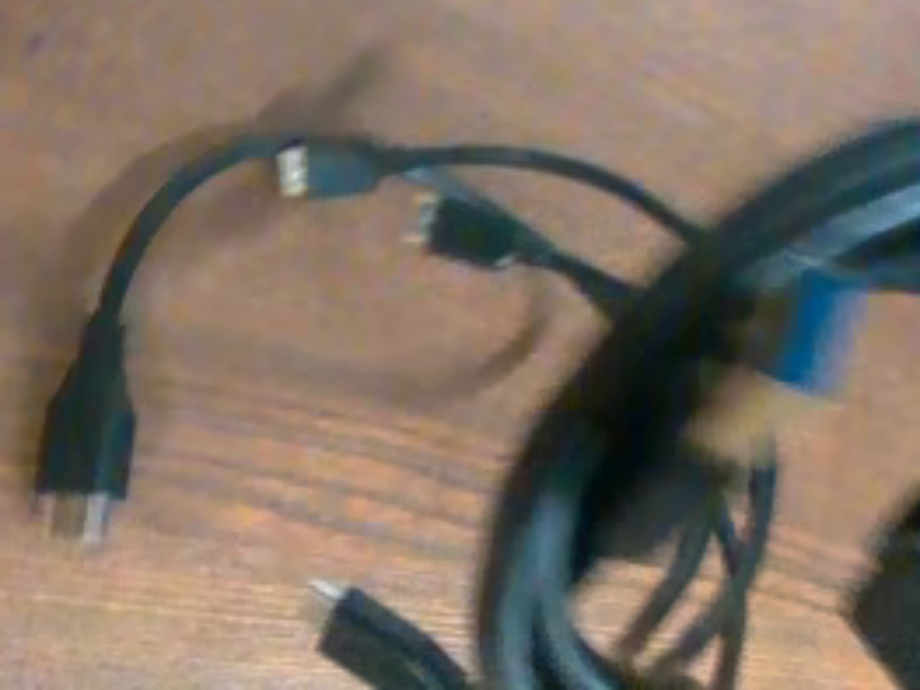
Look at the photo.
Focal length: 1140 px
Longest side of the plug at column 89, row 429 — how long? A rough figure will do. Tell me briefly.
Maybe 0.05 m.

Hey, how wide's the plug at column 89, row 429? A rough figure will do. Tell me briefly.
0.02 m

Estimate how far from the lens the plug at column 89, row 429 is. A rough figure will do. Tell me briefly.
The depth is 0.27 m.

